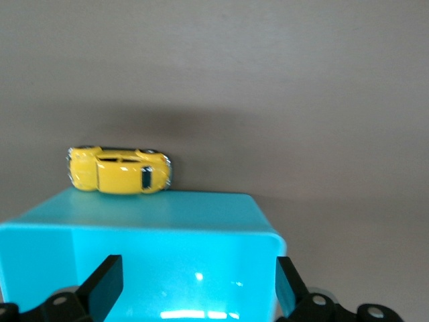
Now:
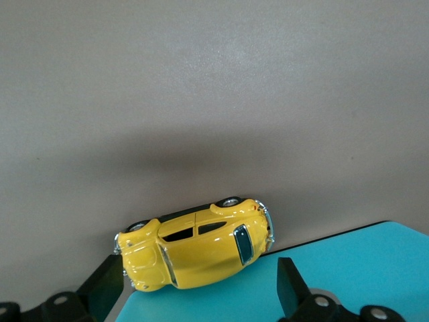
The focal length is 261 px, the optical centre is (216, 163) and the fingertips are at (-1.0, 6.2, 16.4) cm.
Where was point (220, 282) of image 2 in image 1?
[126, 195]
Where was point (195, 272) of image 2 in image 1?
[111, 183]
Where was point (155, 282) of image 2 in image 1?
[87, 183]
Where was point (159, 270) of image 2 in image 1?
[91, 177]
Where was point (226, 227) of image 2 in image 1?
[138, 164]
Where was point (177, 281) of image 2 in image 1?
[99, 186]
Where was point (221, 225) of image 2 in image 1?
[136, 162]
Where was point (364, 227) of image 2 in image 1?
[230, 193]
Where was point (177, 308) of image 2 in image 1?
[94, 201]
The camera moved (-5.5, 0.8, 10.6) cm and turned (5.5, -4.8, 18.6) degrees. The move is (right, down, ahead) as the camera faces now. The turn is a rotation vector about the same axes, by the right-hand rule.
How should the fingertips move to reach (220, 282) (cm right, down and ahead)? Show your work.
Same point in image 1: (126, 195)
Lens distortion: small
With the camera's turn undone = (126, 195) rotated by (-5.5, 4.8, -18.6) degrees = (167, 243)
Shift in x = 167 − 220 = -53 px
Pixels from centre = 167 − 216 = -49 px
Depth = (focal length × move right − pixels from centre × move ahead) ÷ shift = (261 × (-5.5) − (-49) × 10.6) ÷ (-53) = (-1435.5 − (-519.4)) ÷ (-53) = -916.1 ÷ (-53) = 17.3 cm
Right of the camera = (x − centre x) × depth ÷ focal length = (220 − 216) × 17.3 ÷ 261 = 0.3 cm
Down from the camera = (y − centre y) × depth ÷ focal length = (282 − 163) × 17.3 ÷ 261 = 7.9 cm
From the fingertips = (right, down, depth) − fingertips = (0.3, 7.9, 17.3) − (-1.0, 6.2, 16.4) = (1.3, 1.7, 0.9) cm
Between the fingers? no
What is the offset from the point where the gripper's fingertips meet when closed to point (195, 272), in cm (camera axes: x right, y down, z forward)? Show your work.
Same point in image 1: (111, 183)
Lens distortion: small
With the camera's turn undone = (111, 183) rotated by (-5.5, 4.8, -18.6) degrees = (149, 236)
Shift in x = 149 − 195 = -46 px
Pixels from centre = 149 − 216 = -67 px
Depth = (focal length × move right − pixels from centre × move ahead) ÷ shift = (261 × (-5.5) − (-67) × 10.6) ÷ (-46) = (-1435.5 − (-710.2)) ÷ (-46) = -725.3 ÷ (-46) = 15.8 cm
Right of the camera = (x − centre x) × depth ÷ focal length = (195 − 216) × 15.8 ÷ 261 = -1.3 cm
Down from the camera = (y − centre y) × depth ÷ focal length = (272 − 163) × 15.8 ÷ 261 = 6.6 cm
From the fingertips = (right, down, depth) − fingertips = (-1.3, 6.6, 15.8) − (-1.0, 6.2, 16.4) = (-0.3, 0.4, -0.6) cm
Between the fingers? yes
